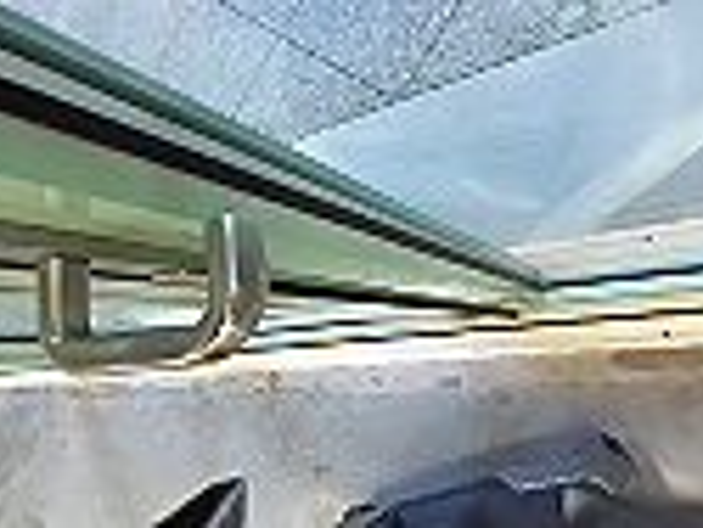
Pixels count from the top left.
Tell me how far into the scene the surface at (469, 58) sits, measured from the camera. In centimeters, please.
~112 centimeters
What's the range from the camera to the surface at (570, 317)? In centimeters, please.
~105 centimeters
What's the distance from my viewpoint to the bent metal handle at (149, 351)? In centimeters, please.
~19 centimeters
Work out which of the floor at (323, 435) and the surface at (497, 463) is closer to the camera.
The surface at (497, 463)
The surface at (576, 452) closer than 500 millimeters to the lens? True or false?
False
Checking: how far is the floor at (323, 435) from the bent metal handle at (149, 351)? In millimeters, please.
~1258 millimeters
